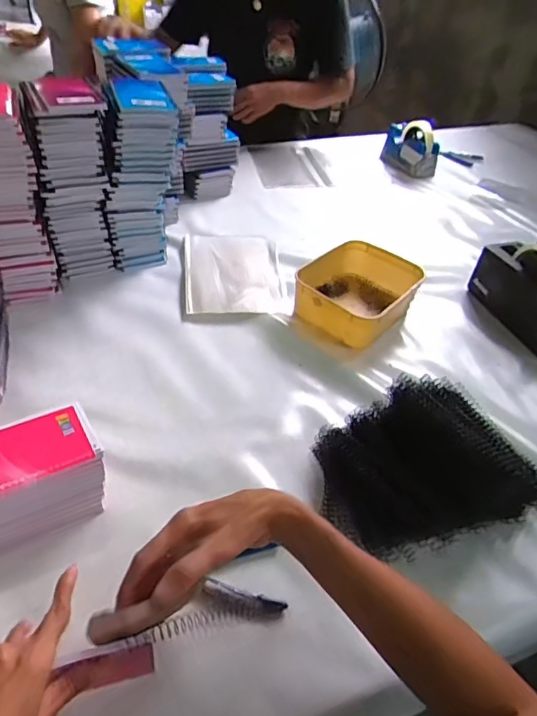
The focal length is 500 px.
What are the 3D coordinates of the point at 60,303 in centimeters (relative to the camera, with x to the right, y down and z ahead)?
(-34.6, -9.0, 80.9)

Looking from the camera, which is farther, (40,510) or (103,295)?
(103,295)

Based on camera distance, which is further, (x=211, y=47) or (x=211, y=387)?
(x=211, y=47)

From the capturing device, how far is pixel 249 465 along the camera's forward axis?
23.74 inches

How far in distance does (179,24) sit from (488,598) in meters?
1.61

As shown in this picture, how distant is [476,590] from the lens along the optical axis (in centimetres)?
57.1

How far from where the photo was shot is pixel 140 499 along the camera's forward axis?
0.56 meters

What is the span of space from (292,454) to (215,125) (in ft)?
2.61

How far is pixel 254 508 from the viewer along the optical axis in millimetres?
406

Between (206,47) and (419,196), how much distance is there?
2.605 ft

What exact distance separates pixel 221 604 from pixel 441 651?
19.2 centimetres

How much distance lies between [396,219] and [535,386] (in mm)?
570

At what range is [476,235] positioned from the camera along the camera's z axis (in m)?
1.15

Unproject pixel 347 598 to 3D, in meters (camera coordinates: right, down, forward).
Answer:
(0.063, 0.194, 0.412)

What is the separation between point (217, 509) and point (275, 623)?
0.15 meters

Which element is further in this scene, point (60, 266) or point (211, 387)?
point (60, 266)

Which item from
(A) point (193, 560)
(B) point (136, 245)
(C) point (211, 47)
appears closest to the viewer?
(A) point (193, 560)

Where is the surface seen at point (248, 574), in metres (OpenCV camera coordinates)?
(-0.021, 0.216, 0.500)

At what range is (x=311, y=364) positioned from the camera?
0.75 meters

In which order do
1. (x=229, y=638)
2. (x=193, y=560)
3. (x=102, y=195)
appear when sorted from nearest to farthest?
(x=193, y=560), (x=229, y=638), (x=102, y=195)

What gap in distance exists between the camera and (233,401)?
69.1 cm

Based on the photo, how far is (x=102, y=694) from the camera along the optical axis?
0.41 m

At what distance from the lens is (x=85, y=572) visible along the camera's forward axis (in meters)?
0.50
